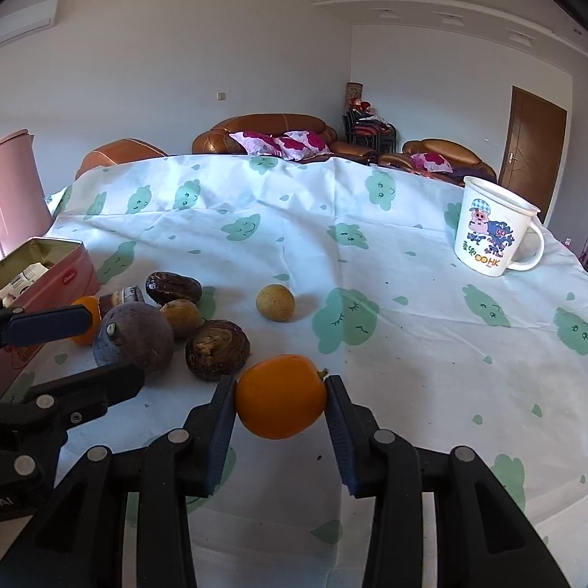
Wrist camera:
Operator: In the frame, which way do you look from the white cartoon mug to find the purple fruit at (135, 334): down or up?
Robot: down
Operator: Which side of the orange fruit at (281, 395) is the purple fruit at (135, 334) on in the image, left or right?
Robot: left
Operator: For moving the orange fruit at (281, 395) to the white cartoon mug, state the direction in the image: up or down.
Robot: up
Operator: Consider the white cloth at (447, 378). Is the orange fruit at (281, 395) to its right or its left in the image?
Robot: left
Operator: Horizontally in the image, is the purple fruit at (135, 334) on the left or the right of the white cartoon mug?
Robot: left
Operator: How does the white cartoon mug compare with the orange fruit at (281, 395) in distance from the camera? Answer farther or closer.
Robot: farther
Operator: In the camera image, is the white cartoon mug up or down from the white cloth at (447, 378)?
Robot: up
